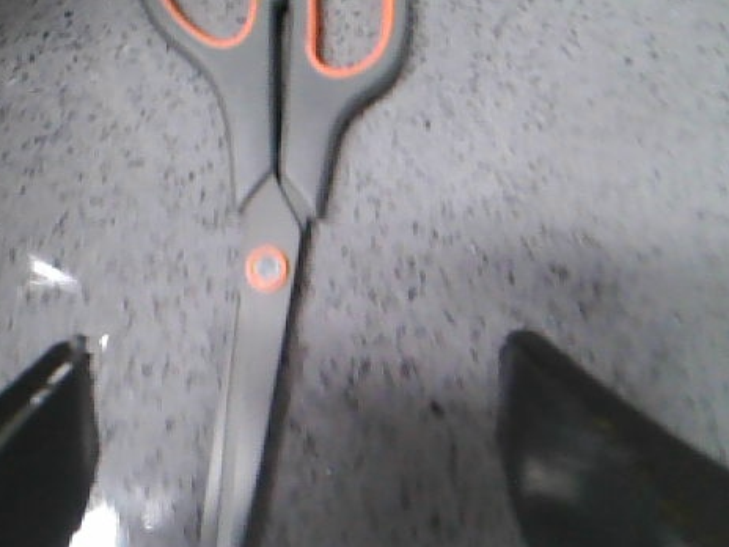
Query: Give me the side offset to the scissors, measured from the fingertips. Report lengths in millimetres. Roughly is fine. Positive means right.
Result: +4
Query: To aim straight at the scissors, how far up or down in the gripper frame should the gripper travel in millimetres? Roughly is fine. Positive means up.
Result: +19
